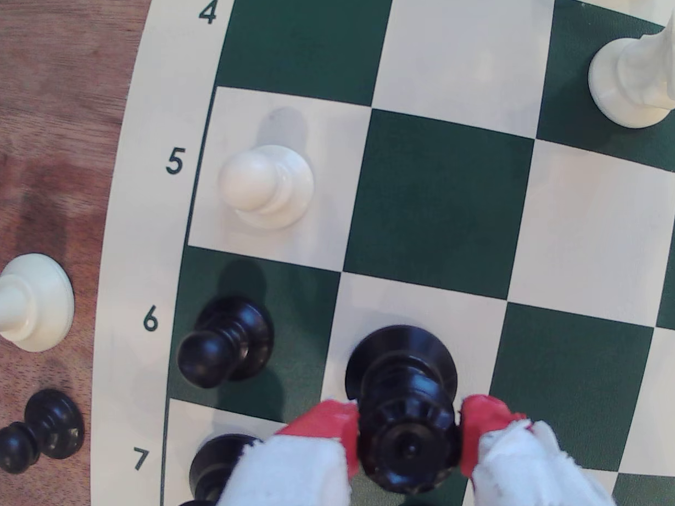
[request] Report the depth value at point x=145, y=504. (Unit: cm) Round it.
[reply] roughly 16 centimeters
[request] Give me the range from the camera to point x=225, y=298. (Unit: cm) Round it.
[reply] roughly 15 centimeters
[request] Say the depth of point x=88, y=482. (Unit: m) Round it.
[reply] roughly 0.16 meters
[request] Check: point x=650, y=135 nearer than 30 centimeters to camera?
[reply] yes
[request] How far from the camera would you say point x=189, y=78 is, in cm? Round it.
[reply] roughly 15 centimeters
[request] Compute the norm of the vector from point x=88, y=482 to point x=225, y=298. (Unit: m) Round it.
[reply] roughly 0.07 meters
